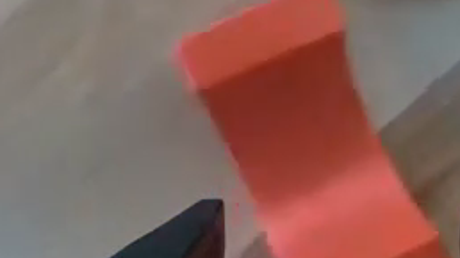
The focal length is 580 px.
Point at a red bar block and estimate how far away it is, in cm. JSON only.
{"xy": [350, 232], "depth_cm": 11.3}
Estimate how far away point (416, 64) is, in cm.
13.2
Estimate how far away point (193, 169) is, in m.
0.129
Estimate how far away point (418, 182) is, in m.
0.133
